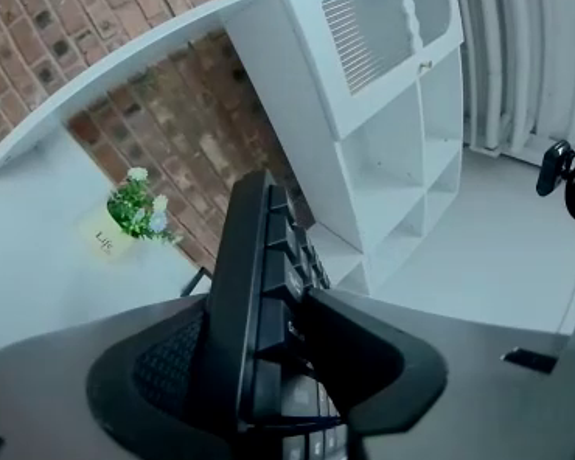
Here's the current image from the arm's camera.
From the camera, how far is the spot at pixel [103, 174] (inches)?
The spot at pixel [103, 174] sits about 18.1 in away.

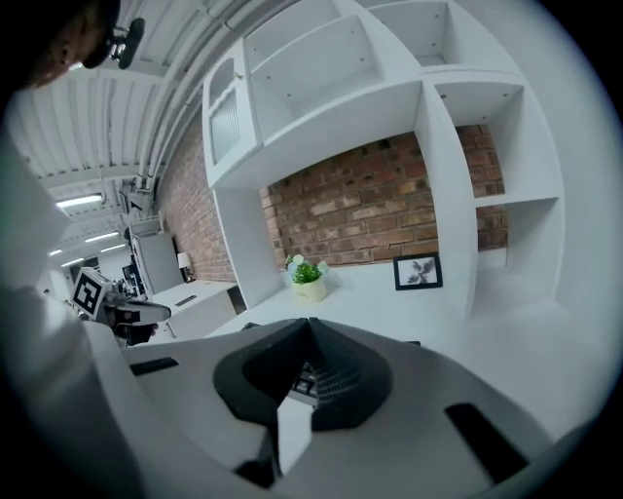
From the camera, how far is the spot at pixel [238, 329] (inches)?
The spot at pixel [238, 329] sits about 16.6 in away.

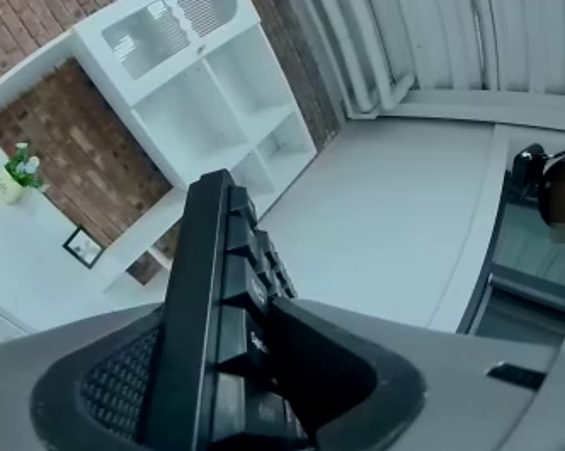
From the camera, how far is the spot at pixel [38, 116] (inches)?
The spot at pixel [38, 116] sits about 24.9 in away.

